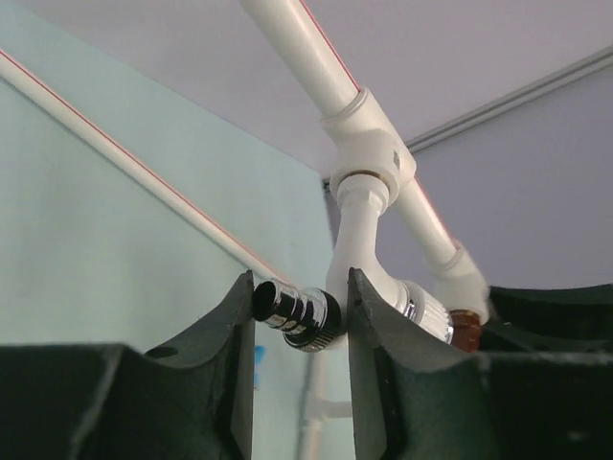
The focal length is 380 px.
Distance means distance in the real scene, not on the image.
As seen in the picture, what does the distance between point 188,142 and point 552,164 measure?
733 mm

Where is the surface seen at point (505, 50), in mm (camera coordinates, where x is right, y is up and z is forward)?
(368, 344, 698)

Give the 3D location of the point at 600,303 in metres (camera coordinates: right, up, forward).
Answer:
(0.245, -0.059, 0.313)

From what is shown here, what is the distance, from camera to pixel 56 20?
1.691 ft

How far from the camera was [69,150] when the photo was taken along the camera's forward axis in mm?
472

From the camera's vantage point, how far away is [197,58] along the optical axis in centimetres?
61.8

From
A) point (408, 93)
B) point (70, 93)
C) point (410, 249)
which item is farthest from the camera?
point (410, 249)

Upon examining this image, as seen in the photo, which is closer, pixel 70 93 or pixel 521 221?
pixel 70 93

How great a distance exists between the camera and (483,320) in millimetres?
291

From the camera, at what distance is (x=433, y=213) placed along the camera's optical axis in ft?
0.873

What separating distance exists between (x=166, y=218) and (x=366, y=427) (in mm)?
525

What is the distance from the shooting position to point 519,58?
0.725 meters

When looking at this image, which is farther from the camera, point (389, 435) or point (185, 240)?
point (185, 240)

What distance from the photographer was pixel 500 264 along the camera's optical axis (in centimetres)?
80.2

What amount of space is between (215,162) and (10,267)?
14.96 inches

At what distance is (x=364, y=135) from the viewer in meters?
0.217

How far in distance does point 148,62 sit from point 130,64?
0.029 m

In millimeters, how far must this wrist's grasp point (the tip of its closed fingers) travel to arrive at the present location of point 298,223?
703

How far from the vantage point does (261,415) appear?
0.580 meters

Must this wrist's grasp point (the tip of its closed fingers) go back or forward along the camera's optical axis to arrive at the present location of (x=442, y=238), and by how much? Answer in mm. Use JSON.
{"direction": "forward", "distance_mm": 128}

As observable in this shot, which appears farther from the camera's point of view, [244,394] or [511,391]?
[244,394]

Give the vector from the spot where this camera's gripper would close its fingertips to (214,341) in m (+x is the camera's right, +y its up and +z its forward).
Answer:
(-0.018, -0.005, -0.071)

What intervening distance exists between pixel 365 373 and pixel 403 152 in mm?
167

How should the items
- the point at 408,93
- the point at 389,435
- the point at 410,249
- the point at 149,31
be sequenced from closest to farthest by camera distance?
the point at 389,435
the point at 149,31
the point at 408,93
the point at 410,249

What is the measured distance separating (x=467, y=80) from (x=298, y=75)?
0.692 meters

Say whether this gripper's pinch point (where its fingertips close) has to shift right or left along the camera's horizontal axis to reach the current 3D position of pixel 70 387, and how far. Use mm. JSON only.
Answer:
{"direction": "left", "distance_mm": 20}

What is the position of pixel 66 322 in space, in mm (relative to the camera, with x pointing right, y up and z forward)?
(-265, -97, 404)
